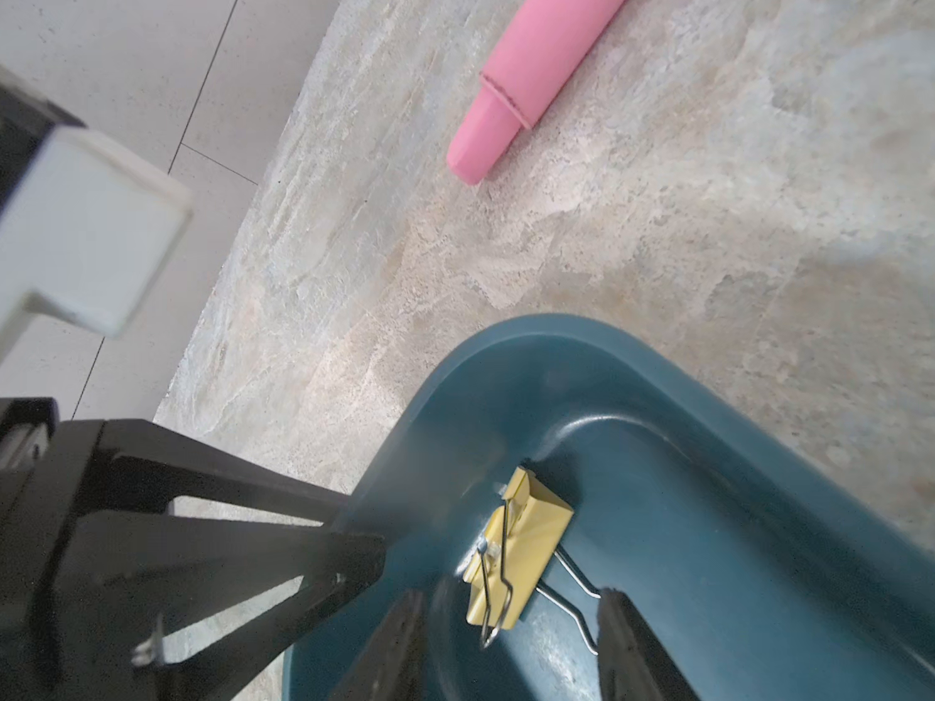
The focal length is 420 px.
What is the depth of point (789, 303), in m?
0.14
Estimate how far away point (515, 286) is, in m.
0.20
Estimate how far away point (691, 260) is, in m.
0.15
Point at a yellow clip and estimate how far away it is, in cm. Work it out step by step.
Location: (539, 512)
Edge pixels: (474, 624), (546, 488)
Span in pixels = √((546 − 474)² + (624 − 488)²) = 154 px
Physical span ≈ 5.4 cm
Depth = focal length × physical span ÷ span in pixels = 420 × 5.4 ÷ 154 = 14.7 cm
